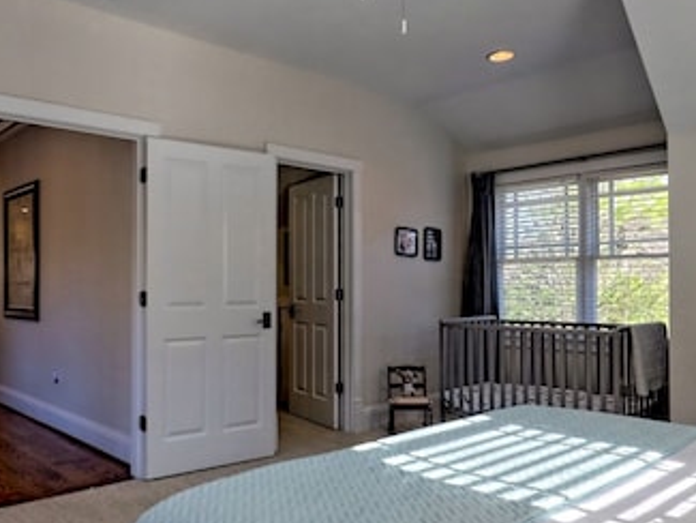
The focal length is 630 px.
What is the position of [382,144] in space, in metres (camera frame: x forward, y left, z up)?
(5.05, -0.26, 0.93)

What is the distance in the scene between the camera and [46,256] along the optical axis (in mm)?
4919

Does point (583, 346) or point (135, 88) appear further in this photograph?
point (583, 346)

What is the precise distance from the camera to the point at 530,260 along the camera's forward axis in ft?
17.6

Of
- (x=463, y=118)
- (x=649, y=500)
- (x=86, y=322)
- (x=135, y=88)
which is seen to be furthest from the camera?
(x=463, y=118)

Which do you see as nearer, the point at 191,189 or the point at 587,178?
the point at 191,189

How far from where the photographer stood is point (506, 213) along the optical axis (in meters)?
5.57

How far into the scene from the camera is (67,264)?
4594mm

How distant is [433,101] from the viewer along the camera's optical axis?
5224 mm

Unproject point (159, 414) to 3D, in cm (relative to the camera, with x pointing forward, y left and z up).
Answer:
(358, 110, -89)

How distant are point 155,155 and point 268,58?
1.13 meters

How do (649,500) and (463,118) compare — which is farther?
(463,118)

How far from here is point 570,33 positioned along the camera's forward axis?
391cm

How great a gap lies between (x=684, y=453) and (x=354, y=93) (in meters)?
3.56

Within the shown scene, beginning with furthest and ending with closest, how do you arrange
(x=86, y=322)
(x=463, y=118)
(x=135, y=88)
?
(x=463, y=118) → (x=86, y=322) → (x=135, y=88)

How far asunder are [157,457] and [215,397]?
0.50 m

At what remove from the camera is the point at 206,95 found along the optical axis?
12.9ft

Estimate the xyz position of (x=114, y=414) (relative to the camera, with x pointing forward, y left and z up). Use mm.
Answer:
(4011, 1540, -1007)

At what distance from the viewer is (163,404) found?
360 cm

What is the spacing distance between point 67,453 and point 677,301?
3915 millimetres

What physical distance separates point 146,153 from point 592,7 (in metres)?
2.61

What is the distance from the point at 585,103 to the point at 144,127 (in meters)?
3.15

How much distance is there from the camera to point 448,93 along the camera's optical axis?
16.6 ft
